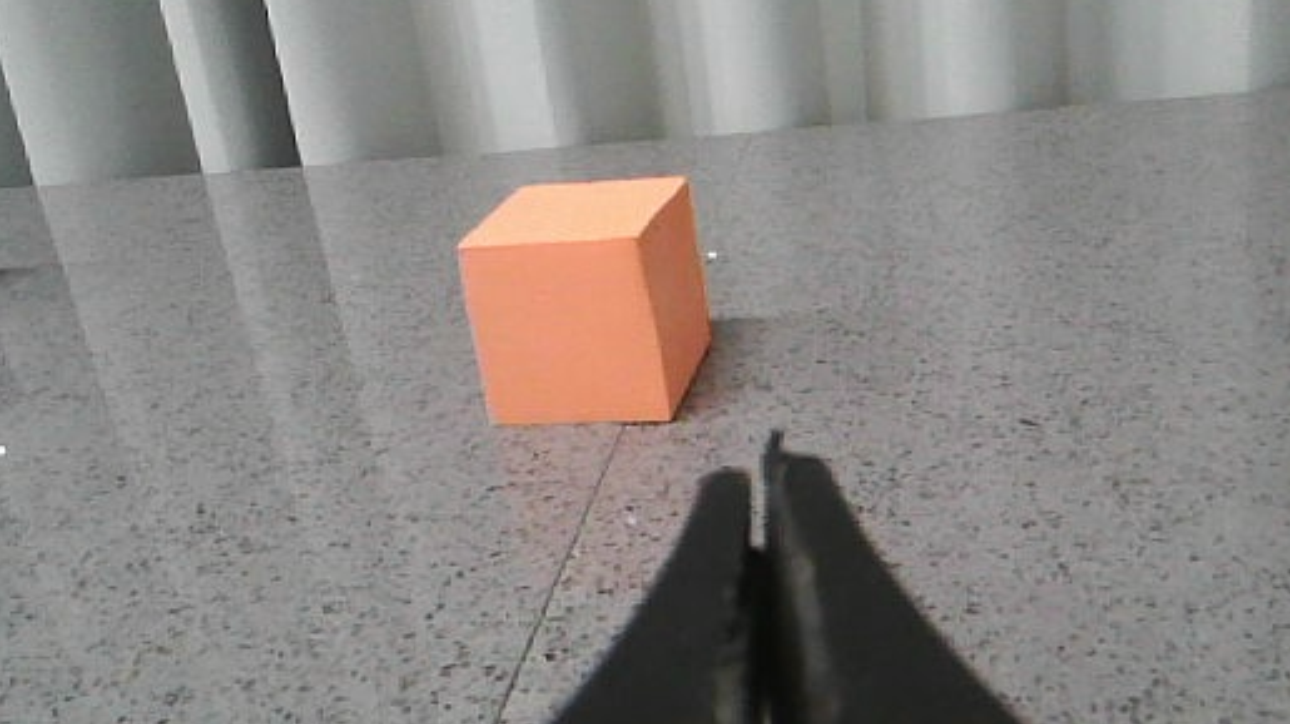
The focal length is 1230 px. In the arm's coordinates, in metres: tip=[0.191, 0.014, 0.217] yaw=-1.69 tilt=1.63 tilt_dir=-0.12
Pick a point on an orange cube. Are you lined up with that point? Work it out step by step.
Orange cube: at (582, 301)
Where the gripper would land if lowered vertically: below the picture
Offset right in the picture ≈ -0.063 m
Offset up in the picture ≈ 0.249 m
Picture right, in the arm's axes = (cos(yaw), sin(yaw)) = (cos(-1.69), sin(-1.69)) = (-0.119, -0.993)
Picture up, in the arm's axes = (-sin(yaw), cos(yaw)) = (0.993, -0.119)
Move = offset right × picture right + offset up × picture up = -0.063 × (-0.119, -0.993) + 0.249 × (0.993, -0.119) = (0.255, 0.033) m
New position = tip + move = (0.191, 0.014) + (0.255, 0.033) = (0.446, 0.047) m
Length of the move = √(0.255² + 0.033²) = 0.257 m
Lined up (within 0.02 m)? 0.257 ≥ 0.02, so no
